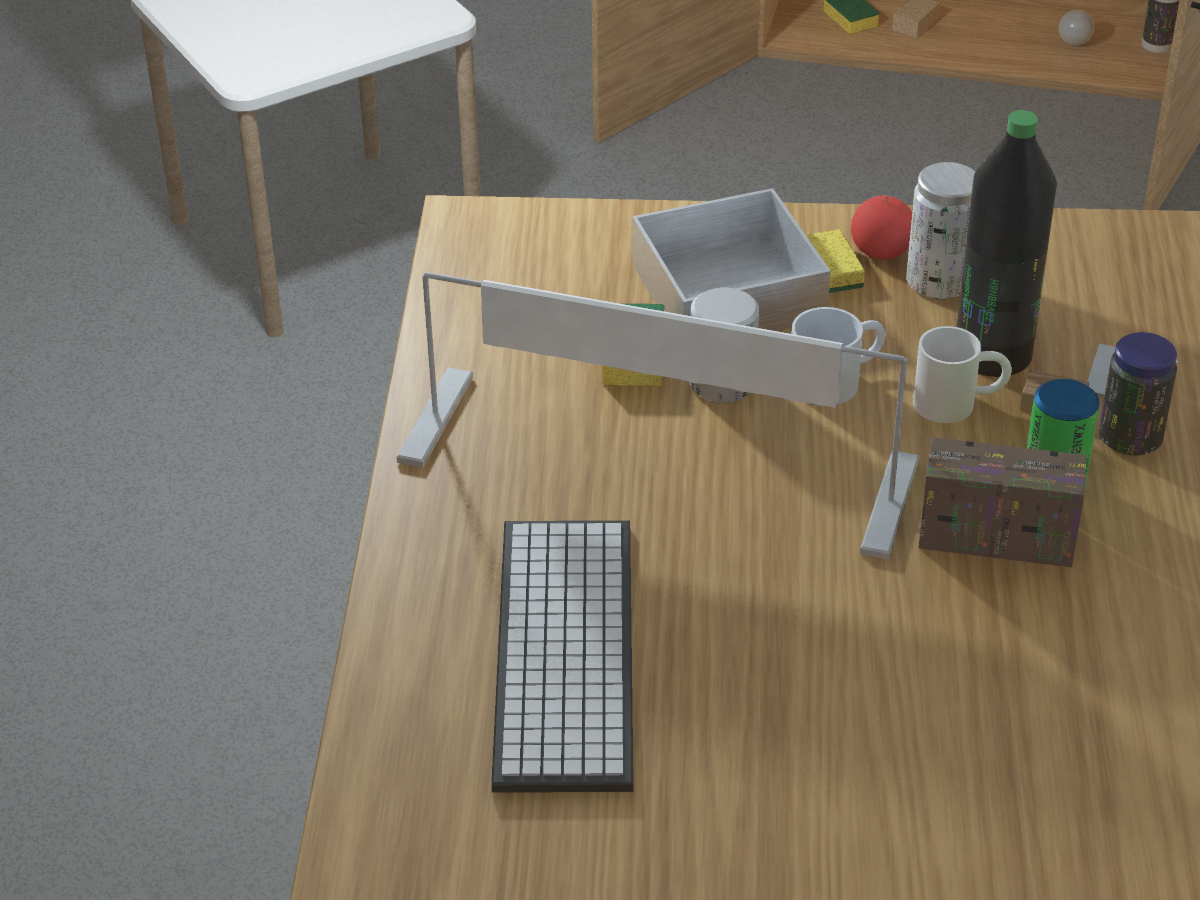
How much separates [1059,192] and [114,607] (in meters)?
1.825

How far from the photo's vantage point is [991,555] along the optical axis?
2.328m

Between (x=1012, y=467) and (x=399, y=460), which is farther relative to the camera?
(x=399, y=460)

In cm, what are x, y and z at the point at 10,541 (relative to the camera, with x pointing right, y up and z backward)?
(-87.3, -13.5, -338.6)

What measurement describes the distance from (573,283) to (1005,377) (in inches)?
20.85

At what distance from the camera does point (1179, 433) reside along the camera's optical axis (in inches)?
97.48

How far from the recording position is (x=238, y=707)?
10.259 ft

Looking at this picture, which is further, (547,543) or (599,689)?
(547,543)

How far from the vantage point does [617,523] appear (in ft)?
7.714

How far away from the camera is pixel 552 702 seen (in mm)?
2162

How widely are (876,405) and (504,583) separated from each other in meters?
0.495

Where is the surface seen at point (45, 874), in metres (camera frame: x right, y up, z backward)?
(-0.706, -0.540, -2.911)

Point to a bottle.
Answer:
[1008,246]

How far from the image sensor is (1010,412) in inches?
98.67

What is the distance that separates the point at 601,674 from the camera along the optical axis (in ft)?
7.182

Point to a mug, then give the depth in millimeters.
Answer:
[952, 374], 2449 millimeters

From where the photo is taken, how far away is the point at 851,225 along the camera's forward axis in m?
2.710

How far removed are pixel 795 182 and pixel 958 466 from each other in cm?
185.8

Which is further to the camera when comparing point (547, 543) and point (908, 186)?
point (908, 186)
